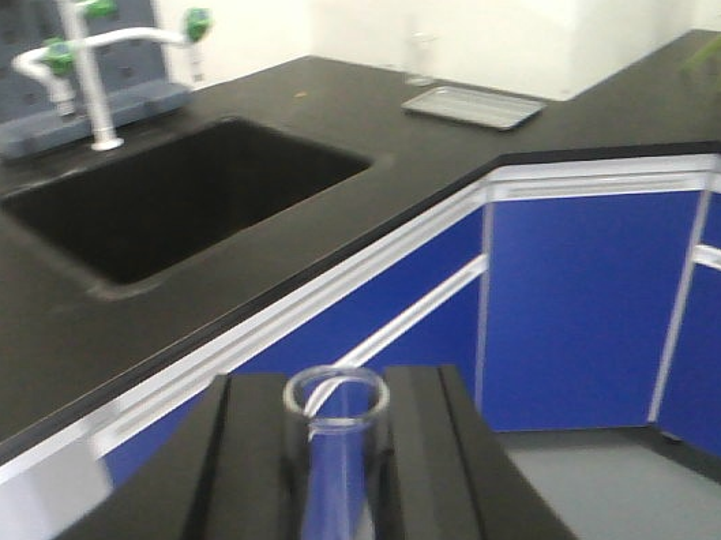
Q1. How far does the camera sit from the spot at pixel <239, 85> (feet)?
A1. around 5.0 feet

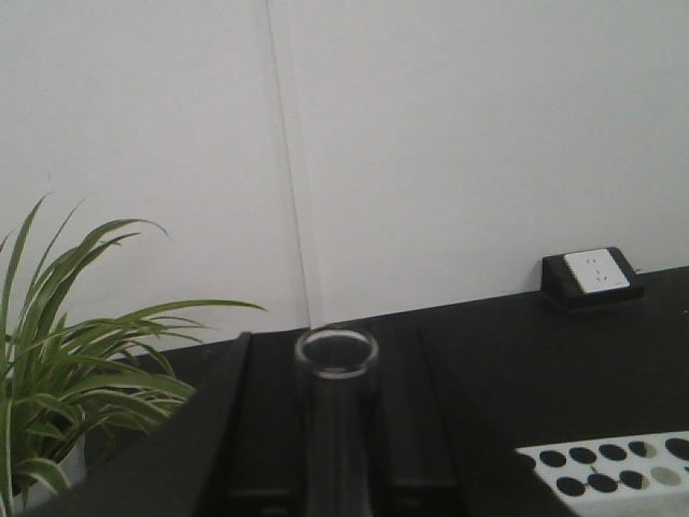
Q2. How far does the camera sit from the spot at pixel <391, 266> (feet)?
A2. around 3.1 feet

